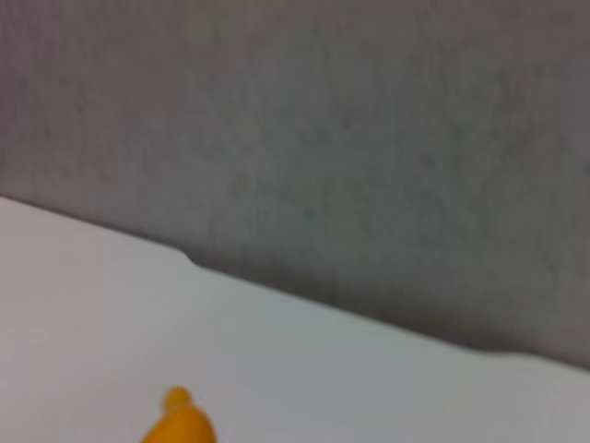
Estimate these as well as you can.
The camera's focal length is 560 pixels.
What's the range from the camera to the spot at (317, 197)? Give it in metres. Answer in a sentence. The spot at (317, 197) appears at a camera distance of 0.579 metres.
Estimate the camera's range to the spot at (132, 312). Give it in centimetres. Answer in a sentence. The z-distance from the camera to the spot at (132, 312) is 53.7 centimetres.
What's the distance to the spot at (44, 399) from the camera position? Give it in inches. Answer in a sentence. The spot at (44, 399) lies at roughly 16.2 inches from the camera.
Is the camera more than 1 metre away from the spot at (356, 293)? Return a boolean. false
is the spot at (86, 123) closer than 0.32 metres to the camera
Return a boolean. false
